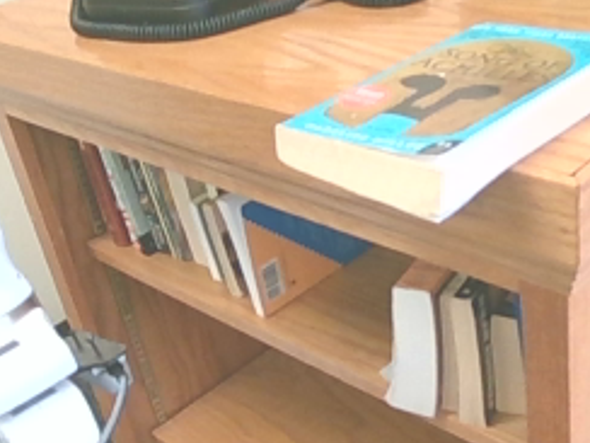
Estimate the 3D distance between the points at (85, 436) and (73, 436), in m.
0.007
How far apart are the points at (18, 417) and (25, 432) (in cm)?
1.1
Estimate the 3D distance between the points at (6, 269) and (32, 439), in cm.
11.9
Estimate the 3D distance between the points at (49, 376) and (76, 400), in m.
0.022
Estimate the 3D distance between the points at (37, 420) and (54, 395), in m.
0.019
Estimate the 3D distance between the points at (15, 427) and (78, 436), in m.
0.038
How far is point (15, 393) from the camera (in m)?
0.574
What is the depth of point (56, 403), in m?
0.587
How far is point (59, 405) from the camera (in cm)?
58.6
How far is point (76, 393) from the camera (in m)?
0.593
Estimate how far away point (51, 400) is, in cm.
58.8
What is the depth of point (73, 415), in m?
0.587
